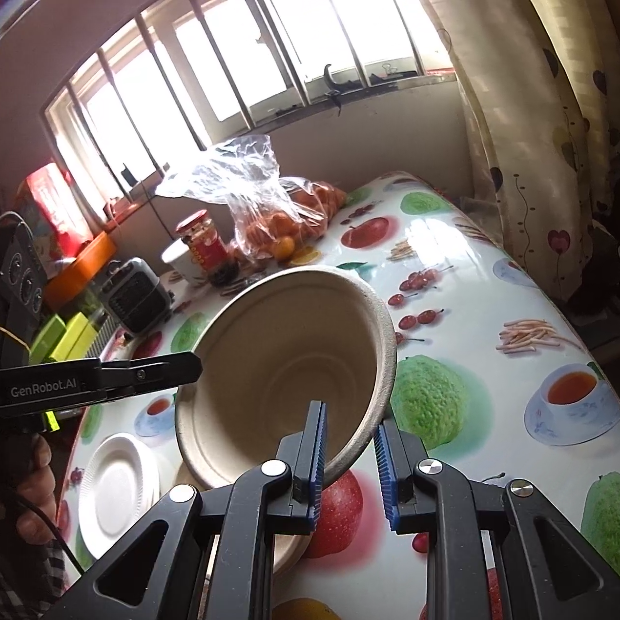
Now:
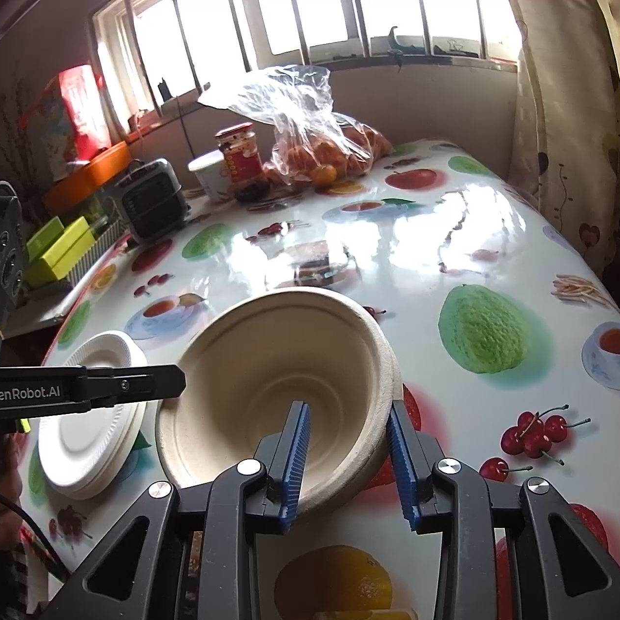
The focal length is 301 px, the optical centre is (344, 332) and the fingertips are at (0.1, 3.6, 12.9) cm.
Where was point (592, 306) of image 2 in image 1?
[542, 353]
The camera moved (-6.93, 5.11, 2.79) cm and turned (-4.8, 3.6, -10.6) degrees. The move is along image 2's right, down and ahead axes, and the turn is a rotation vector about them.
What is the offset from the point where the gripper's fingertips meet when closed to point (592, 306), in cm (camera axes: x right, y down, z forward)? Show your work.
In image 1: (542, 353)
Lens distortion: too large to triangulate
Estimated depth ≈ 19.8 cm
Right of the camera ≈ 21.9 cm
Down from the camera ≈ -2.2 cm
Offset = (right, down, depth) − fingertips = (21.9, -2.2, 19.8) − (0.1, 3.6, 12.9) = (21.8, -5.8, 6.9) cm
Between the fingers? no
